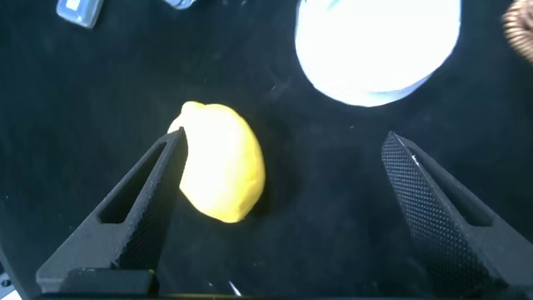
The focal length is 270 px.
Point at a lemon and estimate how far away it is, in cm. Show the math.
Location: (221, 173)
Opposite edges: (206, 104), (231, 222)
Size in the image = √((231 − 206)² + (222 − 104)²) = 121 px
Physical size ≈ 8.0 cm
Distance = focal length × physical size / size in the image = 270 × 8.0 / 121 = 17.9 cm
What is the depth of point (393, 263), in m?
0.187
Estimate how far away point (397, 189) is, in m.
0.109
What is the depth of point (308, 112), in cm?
20.7
